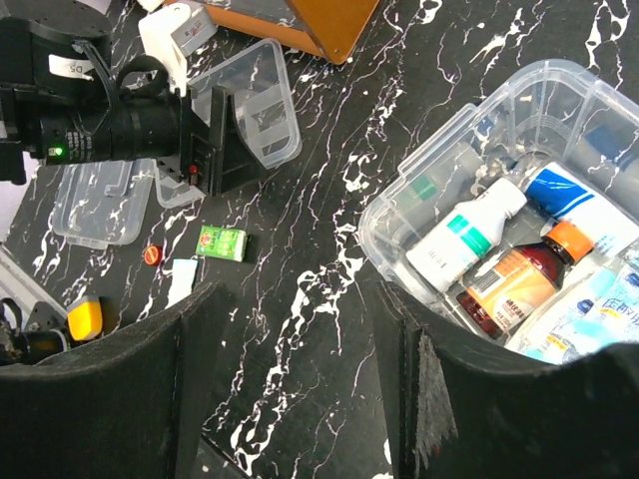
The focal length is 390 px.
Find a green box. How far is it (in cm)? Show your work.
Location: (221, 243)
Edges: (219, 259), (224, 227)
Span in pixels = √((224 − 219)² + (259 − 227)²) = 32 px
True span ≈ 3.6 cm
Depth = focal length × true span / span in pixels = 390 × 3.6 / 32 = 43.9 cm
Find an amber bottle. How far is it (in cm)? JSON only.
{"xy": [519, 279], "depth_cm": 28.4}
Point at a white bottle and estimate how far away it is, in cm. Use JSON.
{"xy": [468, 235], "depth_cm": 30.7}
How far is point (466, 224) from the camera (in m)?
0.309
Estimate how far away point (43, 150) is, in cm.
29.2
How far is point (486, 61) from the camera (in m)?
0.368
